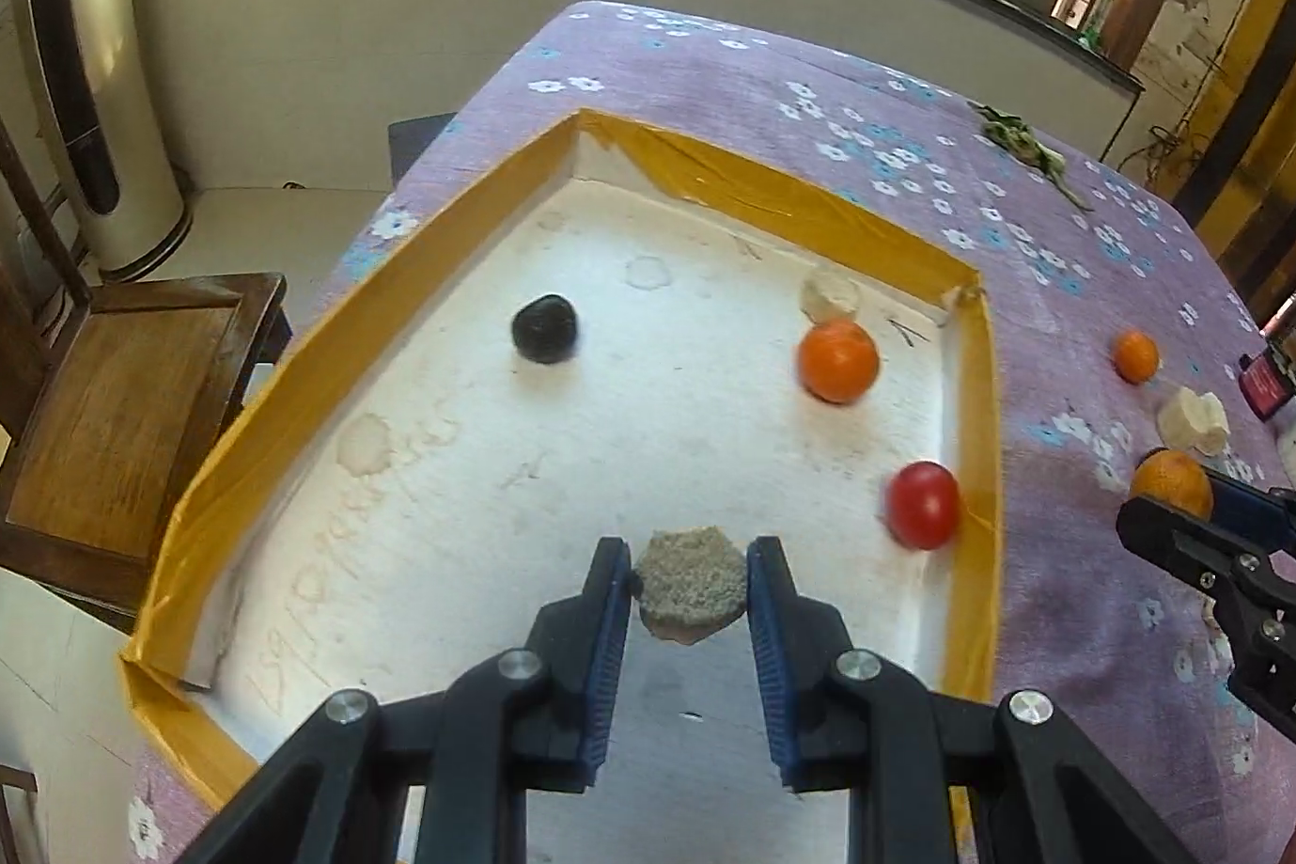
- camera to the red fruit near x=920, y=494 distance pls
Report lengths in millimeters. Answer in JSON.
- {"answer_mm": 194}
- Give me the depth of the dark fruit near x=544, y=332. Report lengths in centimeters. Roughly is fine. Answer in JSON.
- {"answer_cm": 21}
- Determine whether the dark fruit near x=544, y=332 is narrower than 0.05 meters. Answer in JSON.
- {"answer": true}
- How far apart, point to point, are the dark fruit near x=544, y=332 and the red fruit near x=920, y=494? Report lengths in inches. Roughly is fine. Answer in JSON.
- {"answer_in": 6}
